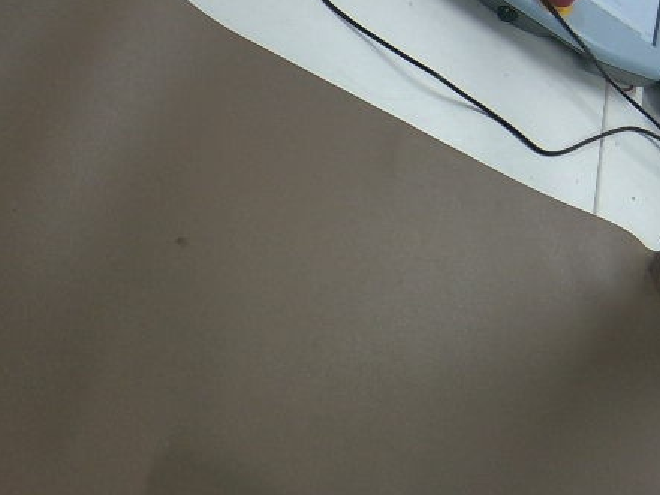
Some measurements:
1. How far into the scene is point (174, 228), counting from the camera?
About 28.7 cm
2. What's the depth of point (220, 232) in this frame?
About 29.4 cm
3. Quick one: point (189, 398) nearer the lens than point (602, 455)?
Yep
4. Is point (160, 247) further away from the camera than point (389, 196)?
Nope
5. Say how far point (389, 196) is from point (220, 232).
About 8.9 cm
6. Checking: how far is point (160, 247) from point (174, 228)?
About 1.1 cm
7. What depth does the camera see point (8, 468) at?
About 22.5 cm
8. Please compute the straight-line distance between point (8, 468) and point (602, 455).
About 25.7 cm
